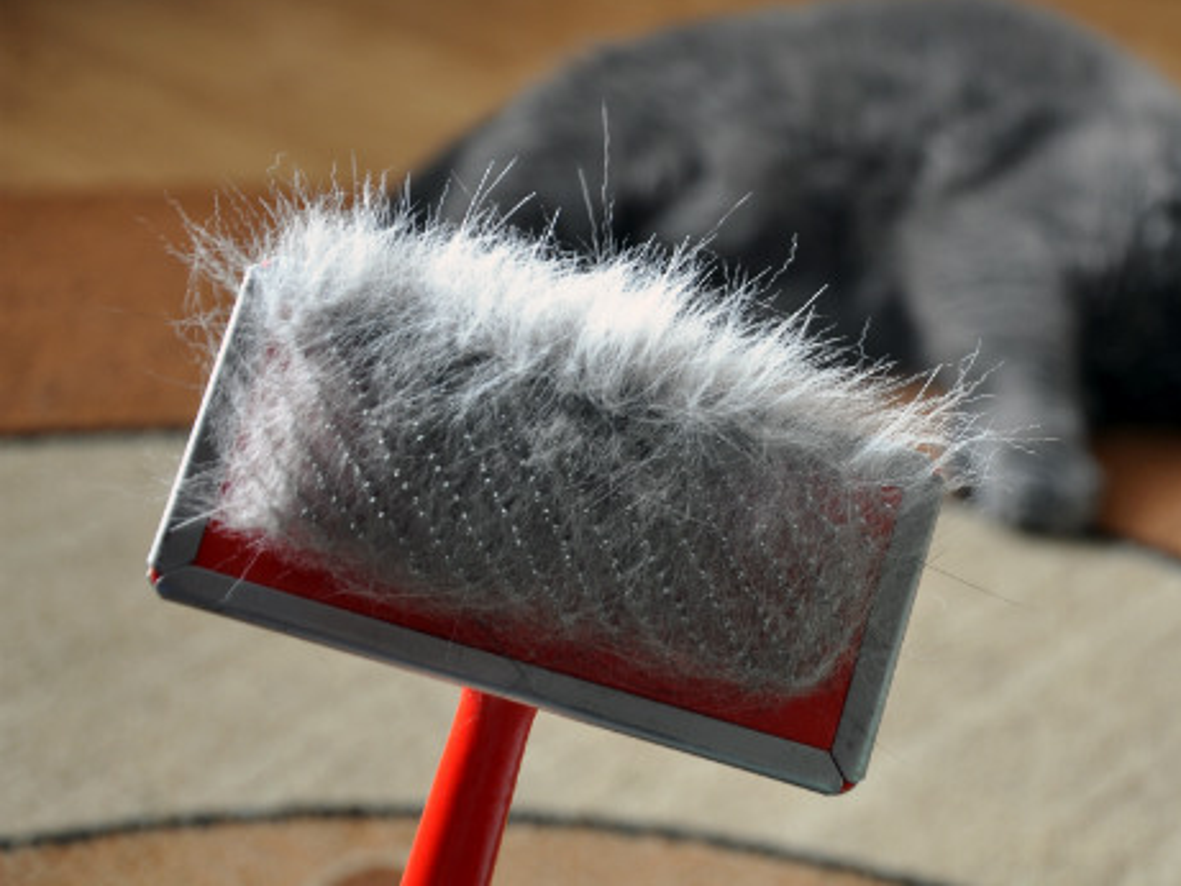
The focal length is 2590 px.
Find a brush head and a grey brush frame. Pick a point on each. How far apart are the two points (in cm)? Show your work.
Brush head: at (559, 446), depth ≈ 39.3 cm
Grey brush frame: at (541, 679), depth ≈ 39.7 cm
Offset in the image plane ≈ 3.6 cm
Depth offset = 39.7 - 39.3 = 0.4 cm
Total distance = √(offset in the image plane² + depth offset²) = √(3.6² + 0.4²) = 3.6 cm
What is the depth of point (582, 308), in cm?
39.6
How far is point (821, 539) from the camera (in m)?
0.40
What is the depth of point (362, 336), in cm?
39.6
